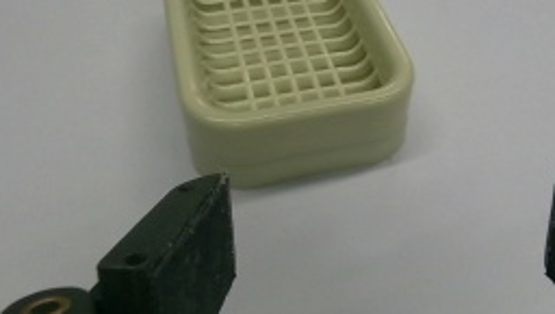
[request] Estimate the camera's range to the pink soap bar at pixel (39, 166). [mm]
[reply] Not visible
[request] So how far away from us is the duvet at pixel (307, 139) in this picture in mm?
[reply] Not found
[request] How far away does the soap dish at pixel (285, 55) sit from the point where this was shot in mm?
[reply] 200 millimetres
